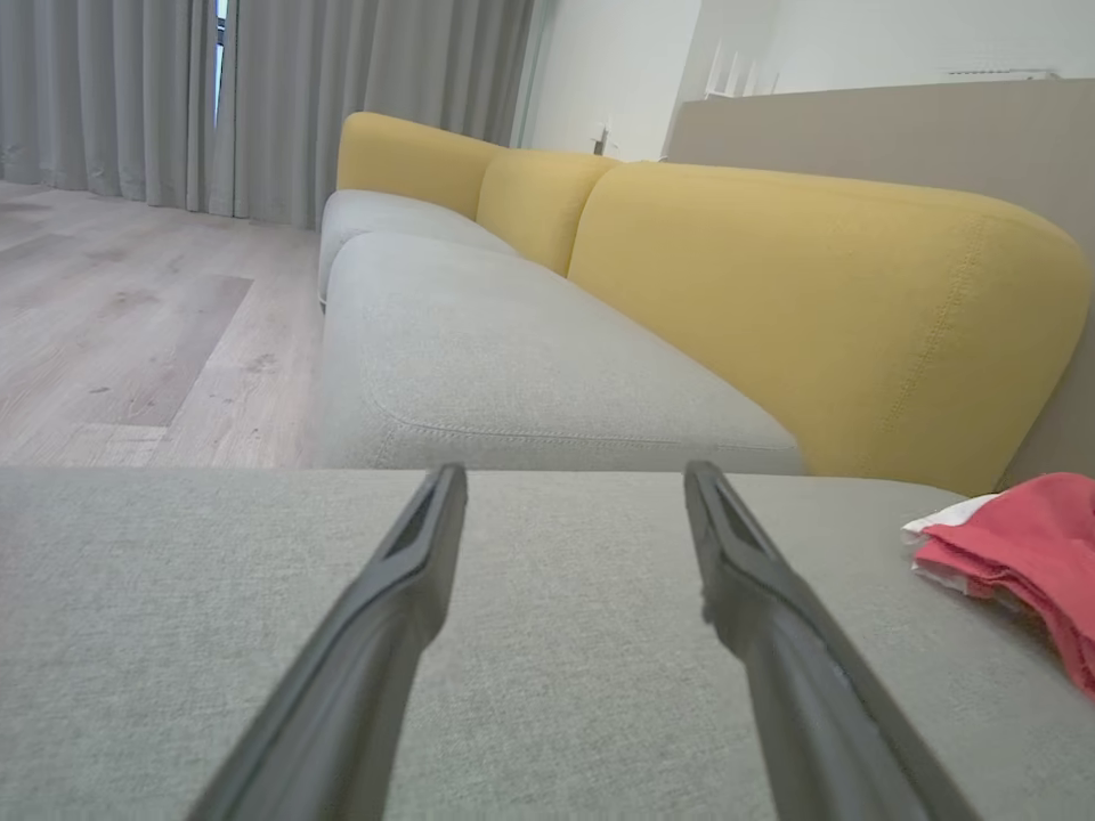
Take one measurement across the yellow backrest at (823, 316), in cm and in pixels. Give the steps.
True size: about 42.2 cm
Opposite edges: (805, 459), (842, 179)
Size in the image = sqrt((842 - 805)^2 + (459 - 179)^2) = 282 px
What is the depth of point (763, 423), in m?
0.729
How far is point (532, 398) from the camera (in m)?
0.573
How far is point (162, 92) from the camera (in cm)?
264.6
